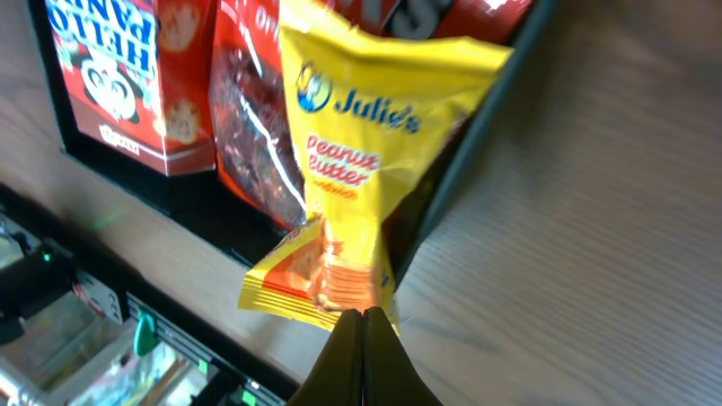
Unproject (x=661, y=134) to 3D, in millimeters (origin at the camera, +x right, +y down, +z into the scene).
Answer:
(125, -27, 149)

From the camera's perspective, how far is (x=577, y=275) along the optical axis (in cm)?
19.4

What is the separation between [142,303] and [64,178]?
0.160 m

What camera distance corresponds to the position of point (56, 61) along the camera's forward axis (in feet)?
0.552

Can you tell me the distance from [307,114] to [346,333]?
62 mm

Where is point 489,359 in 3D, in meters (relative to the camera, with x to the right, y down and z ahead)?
(0.090, 0.109, 0.250)

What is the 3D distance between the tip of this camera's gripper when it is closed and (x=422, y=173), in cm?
5.0

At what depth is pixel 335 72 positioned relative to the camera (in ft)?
0.327

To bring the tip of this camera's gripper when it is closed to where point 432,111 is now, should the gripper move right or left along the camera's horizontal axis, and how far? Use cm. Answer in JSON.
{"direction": "right", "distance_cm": 2.1}

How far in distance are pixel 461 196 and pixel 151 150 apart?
160 millimetres

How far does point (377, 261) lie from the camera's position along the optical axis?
12.1cm

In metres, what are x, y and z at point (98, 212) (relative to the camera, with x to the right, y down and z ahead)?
(-0.281, 0.012, 0.393)

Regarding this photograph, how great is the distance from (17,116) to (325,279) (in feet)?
1.407

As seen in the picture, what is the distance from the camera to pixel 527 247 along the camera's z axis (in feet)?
0.650

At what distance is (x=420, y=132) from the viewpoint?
104mm

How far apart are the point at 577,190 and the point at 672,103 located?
1.94 inches

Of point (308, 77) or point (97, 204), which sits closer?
point (308, 77)

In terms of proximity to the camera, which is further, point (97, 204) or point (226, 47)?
point (97, 204)

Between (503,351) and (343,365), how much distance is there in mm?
213

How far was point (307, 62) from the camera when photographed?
101mm

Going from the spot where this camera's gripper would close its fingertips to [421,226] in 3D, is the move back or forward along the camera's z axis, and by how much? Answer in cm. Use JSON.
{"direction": "forward", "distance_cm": 3.4}

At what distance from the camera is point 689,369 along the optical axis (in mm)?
192

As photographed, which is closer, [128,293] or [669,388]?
[669,388]

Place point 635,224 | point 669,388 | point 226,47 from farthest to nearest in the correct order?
point 669,388
point 635,224
point 226,47

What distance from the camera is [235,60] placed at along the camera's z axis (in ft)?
0.474

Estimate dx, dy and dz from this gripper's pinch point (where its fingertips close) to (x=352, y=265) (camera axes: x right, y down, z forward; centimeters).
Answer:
(-0.1, -1.4, 2.7)

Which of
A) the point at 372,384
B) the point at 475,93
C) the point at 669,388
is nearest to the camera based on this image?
the point at 372,384
